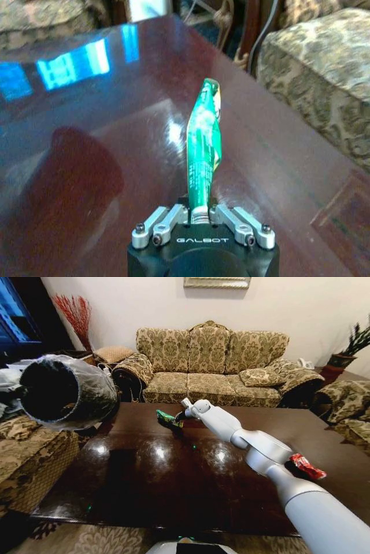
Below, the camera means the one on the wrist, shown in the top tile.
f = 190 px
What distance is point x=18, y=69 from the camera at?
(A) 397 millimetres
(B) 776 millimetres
A
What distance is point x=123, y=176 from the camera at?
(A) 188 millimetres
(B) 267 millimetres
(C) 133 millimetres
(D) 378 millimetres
B
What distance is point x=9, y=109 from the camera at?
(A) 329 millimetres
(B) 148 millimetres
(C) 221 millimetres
A
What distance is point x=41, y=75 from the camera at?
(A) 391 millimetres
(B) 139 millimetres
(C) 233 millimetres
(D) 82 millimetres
A
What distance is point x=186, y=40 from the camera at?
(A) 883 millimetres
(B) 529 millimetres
B
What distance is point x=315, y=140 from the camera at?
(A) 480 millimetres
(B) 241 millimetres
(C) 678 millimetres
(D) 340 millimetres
D
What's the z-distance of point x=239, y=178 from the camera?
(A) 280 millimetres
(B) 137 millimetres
A
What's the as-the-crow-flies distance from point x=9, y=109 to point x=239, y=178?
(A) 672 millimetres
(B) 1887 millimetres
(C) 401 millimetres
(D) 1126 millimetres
C
